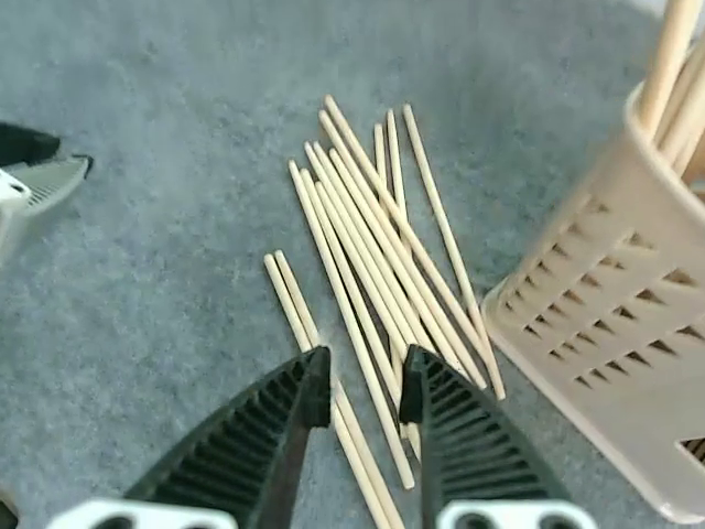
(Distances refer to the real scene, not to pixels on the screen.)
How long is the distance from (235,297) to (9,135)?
12.2 cm

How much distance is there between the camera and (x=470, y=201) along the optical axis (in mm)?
303

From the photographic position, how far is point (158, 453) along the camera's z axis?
23.1 cm

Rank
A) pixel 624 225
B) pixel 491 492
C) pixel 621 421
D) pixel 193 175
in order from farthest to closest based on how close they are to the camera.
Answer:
pixel 193 175 > pixel 621 421 > pixel 624 225 > pixel 491 492

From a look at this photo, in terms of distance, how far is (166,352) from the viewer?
25.0 centimetres

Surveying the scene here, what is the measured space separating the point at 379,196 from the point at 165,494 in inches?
9.25

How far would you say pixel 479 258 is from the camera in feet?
0.939

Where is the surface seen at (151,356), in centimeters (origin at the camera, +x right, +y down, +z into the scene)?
(-10.6, 4.5, 24.8)

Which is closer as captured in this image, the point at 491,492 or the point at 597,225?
the point at 491,492

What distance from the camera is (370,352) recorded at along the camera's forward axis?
0.849ft

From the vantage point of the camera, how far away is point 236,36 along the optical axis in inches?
13.60

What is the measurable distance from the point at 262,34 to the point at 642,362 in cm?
31.0

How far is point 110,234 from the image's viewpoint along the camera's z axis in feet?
0.902

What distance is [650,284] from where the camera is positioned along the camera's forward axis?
0.155 metres

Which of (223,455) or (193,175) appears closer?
(223,455)

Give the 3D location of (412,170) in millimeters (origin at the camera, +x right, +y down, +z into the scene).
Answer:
(29, -59, 309)

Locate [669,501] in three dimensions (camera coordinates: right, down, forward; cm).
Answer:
(13.9, 10.8, 22.6)

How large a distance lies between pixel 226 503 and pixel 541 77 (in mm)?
354

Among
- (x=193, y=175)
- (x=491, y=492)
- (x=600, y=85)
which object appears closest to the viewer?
(x=491, y=492)

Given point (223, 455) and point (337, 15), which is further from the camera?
point (337, 15)

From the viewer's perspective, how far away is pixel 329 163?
300 millimetres

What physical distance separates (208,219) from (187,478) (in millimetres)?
219

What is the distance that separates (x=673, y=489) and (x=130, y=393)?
9.91 inches
